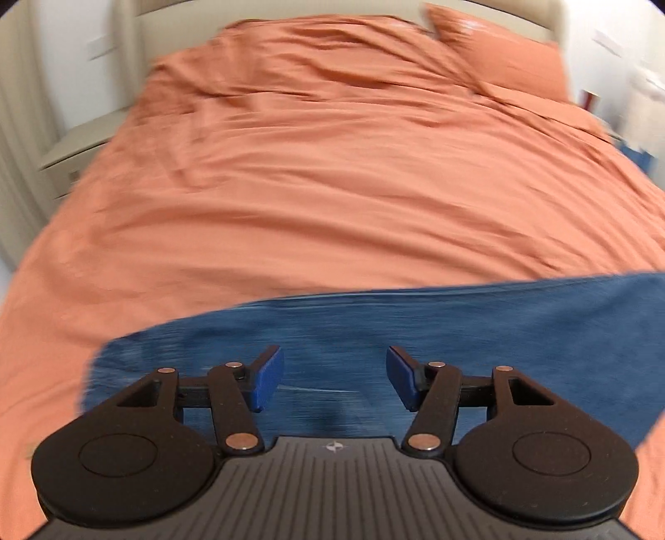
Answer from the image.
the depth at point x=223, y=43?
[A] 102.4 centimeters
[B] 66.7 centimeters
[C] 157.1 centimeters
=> B
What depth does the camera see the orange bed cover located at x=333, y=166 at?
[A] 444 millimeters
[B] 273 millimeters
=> A
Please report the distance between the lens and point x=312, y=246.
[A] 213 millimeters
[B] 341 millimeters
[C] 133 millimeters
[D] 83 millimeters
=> B
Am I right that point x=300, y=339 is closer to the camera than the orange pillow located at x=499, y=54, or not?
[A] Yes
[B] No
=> A
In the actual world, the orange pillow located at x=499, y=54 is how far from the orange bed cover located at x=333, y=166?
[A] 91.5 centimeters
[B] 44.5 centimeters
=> A
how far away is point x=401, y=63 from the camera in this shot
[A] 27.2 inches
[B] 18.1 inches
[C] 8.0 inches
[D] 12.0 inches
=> A
